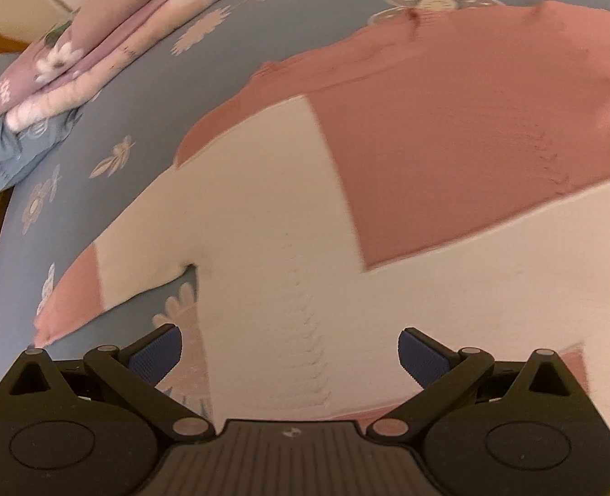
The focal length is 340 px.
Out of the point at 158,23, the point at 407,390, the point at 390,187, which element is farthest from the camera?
the point at 158,23

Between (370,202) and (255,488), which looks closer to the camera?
(255,488)

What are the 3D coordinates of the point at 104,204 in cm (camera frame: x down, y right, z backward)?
(-7.0, -32.1, -47.3)

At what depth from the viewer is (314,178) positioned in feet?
0.985

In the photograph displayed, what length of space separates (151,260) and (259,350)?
18.3 cm

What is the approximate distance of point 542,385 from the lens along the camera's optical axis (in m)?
0.071

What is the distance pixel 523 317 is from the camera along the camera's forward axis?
0.627ft

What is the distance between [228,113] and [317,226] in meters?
0.199

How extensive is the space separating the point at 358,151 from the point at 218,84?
0.912 feet

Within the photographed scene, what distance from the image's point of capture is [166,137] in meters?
0.453

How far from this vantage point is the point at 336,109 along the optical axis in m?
0.317

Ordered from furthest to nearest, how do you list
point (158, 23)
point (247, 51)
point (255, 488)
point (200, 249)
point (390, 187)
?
point (158, 23), point (247, 51), point (200, 249), point (390, 187), point (255, 488)

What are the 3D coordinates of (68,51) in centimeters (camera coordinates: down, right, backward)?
(-50.3, -59.2, -59.4)

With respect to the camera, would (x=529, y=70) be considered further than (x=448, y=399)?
Yes

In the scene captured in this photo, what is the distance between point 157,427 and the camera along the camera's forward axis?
0.055 m

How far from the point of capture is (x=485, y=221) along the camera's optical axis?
0.225 m

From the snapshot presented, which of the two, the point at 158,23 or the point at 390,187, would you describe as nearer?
the point at 390,187

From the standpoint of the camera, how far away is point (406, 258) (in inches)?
9.55

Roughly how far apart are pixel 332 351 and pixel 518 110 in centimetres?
25.8

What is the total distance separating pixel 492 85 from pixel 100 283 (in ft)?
1.695

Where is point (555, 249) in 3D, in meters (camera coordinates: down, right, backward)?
(0.000, 0.179, -0.194)

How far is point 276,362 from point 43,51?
38.22 inches

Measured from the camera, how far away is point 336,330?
0.247 m
